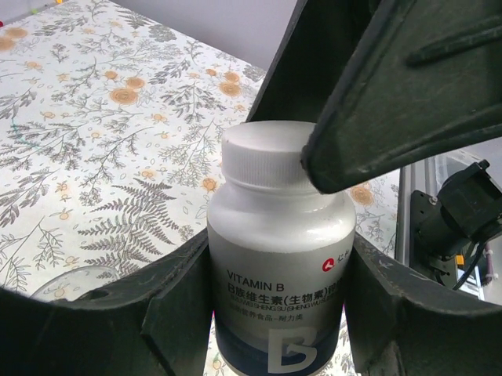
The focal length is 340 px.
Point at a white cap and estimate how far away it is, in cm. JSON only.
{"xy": [262, 144], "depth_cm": 9.3}
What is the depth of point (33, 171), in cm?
39.6
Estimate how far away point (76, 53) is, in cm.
55.1
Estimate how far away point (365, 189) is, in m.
0.556
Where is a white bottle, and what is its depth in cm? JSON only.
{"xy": [281, 226], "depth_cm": 9.6}
